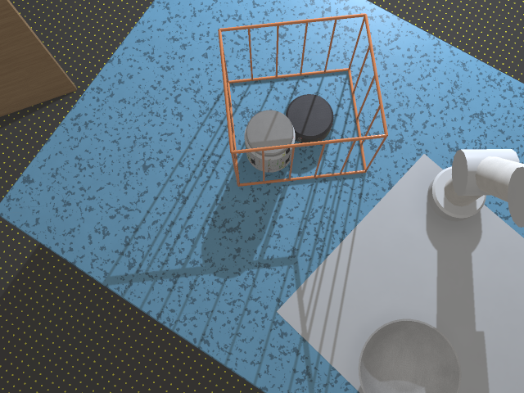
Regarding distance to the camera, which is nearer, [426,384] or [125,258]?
[426,384]

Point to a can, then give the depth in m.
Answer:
[310,118], 0.972 m

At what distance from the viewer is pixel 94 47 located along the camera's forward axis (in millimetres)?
1755

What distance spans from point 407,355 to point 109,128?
65.2cm

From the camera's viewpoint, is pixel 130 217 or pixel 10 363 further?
pixel 10 363

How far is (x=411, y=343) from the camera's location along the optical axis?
905 mm

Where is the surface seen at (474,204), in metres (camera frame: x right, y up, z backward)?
(0.358, -0.013, -0.931)

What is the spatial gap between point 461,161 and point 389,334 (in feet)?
0.983

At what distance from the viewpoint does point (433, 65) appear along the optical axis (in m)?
1.032

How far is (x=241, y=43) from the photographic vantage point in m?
1.048

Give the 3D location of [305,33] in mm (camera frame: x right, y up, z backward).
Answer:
(70, 261, -884)

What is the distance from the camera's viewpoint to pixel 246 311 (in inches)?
36.48

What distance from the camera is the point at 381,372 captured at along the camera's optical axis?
35.27 inches

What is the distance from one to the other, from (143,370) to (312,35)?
1002mm

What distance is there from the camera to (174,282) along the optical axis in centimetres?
94.0

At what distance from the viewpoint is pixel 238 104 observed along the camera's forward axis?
3.340ft

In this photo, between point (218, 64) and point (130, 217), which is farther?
point (218, 64)

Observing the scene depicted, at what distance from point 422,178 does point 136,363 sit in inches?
37.95
